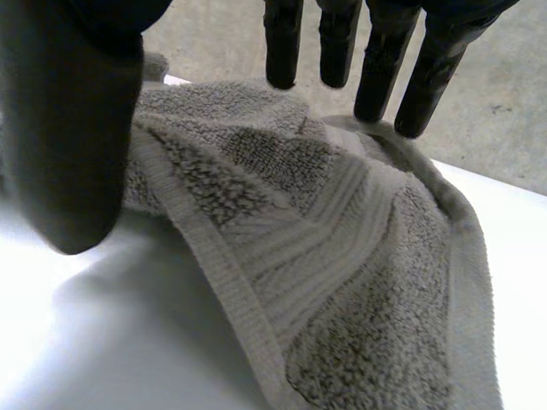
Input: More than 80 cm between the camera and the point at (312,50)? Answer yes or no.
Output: no
